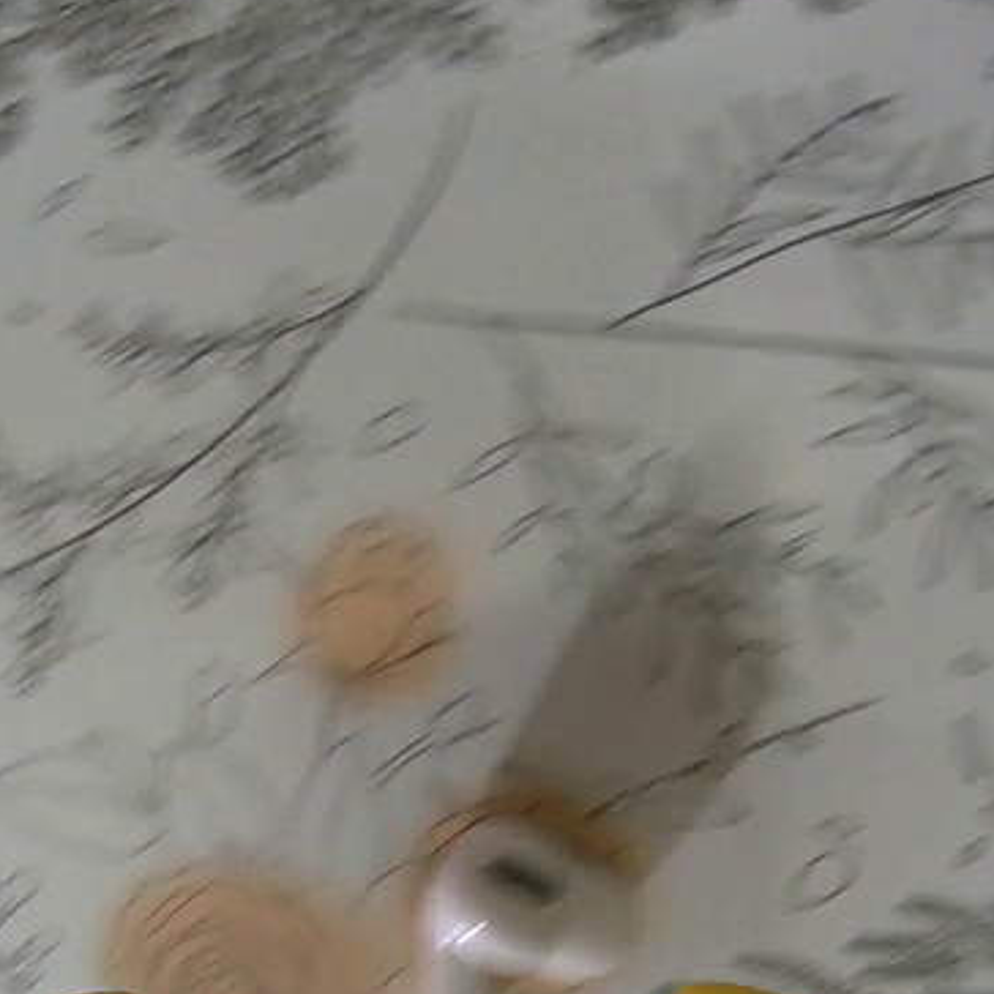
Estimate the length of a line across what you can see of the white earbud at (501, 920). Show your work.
Actual span ≈ 1.8 cm
Opposite edges: (449, 848), (544, 981)
Span in pixels = √((544 - 449)² + (981 - 848)²) = 163 px
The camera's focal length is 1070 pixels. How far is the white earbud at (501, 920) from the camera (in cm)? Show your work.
Distance from the camera = focal length × actual span / span in pixels = 1070 × 1.8 / 163 = 11.8 cm
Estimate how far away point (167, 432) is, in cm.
12.8
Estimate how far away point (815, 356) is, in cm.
11.0
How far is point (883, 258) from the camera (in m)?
0.107
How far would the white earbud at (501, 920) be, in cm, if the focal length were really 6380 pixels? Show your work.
Distance from the camera = focal length × actual span / span in pixels = 6380 × 1.8 / 163 = 70.5 cm
